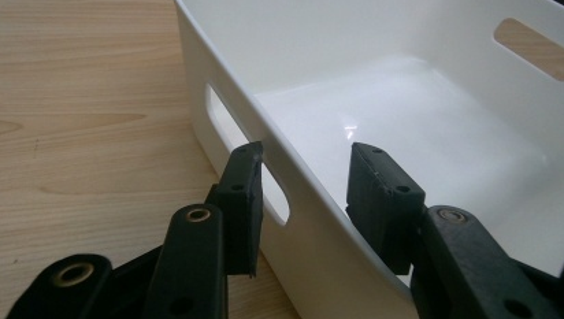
what depth is the spot at (333, 244) at
No need to be exact. Reply in plain English.

Close to 84 mm.

What's the camera's distance to the spot at (119, 218)? No need to be exact. Reply in plain English.

I'd estimate 162 mm.

If you stretched a string from the spot at (199, 160) straight to the spot at (457, 65), how long would it be? No need to be exact. Reply in plain English.

That's roughly 260 mm.

How far does the spot at (199, 160) lie from the point of view of this shot? No need to be exact. Reply in plain English.

194 mm from the camera.

Depth of the spot at (544, 195) from the viewer? No need to be exact. Reply in plain English.

It's 219 mm away.

How far does the spot at (321, 217) lie from the point of view of this shot? No need to be exact. Reply in plain English.

Approximately 84 mm.

what's the real distance the spot at (544, 195) to the spot at (321, 217)
No need to be exact. Reply in plain English.

I'd say 227 mm.

Checking: how far is the spot at (310, 21) from my camera right now? No need to be exact. Reply in plain English.

218 mm or so.

